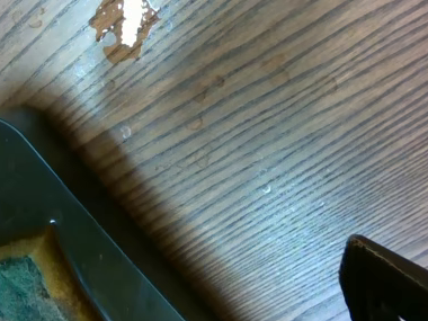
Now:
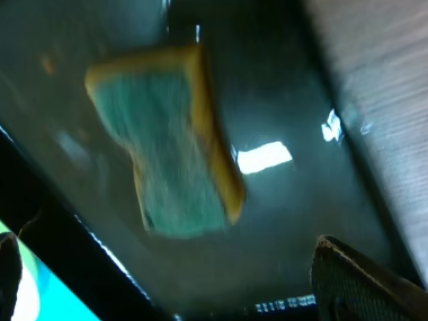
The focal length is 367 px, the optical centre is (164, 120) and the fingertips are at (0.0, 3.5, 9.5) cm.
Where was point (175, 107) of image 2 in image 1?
[30, 292]
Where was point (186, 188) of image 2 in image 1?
out of view
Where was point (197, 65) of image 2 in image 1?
[45, 251]
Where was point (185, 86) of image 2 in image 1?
[35, 271]
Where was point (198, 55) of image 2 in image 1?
[47, 242]
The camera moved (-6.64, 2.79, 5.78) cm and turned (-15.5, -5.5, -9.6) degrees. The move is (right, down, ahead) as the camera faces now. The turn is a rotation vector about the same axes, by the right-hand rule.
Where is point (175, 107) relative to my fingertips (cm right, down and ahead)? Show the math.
Match in image 1: (30, 292)
Lens distortion: small
Corrected for the turn = (30, 292) rotated by (15.5, 5.5, 9.6) degrees = (61, 160)
Parallax in x = 61 - 175 = -114 px
Pixels from centre = 61 - 164 = -103 px
Depth = (focal length × move right - pixels from centre × move ahead) / parallax = (367 × (-6.64) - (-103) × 5.78) / (-114) = (-2436.88 - (-595.34)) / (-114) = -1841.54 / (-114) = 16.2 cm
Right of the camera = (x - centre x) × depth / focal length = (175 - 164) × 16.2 / 367 = 0.5 cm
Down from the camera = (y - centre y) × depth / focal length = (107 - 120) × 16.2 / 367 = -0.6 cm
From the fingertips = (right, down, depth) - fingertips = (0.5, -0.6, 16.2) - (0.0, 3.5, 9.5) = (0.5, -4.1, 6.7) cm
Between the fingers? no
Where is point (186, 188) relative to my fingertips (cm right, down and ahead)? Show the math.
Match in image 1: out of view, so can't triangulate
Depth ≈ 18.1 cm
Right of the camera = (x - centre x) × depth / focal length = (186 - 164) × 18.1 / 367 = 1.1 cm
Down from the camera = (y - centre y) × depth / focal length = (188 - 120) × 18.1 / 367 = 3.4 cm
From the fingertips = (right, down, depth) - fingertips = (1.1, 3.4, 18.1) - (0.0, 3.5, 9.5) = (1.1, -0.1, 8.6) cm
Between the fingers? no
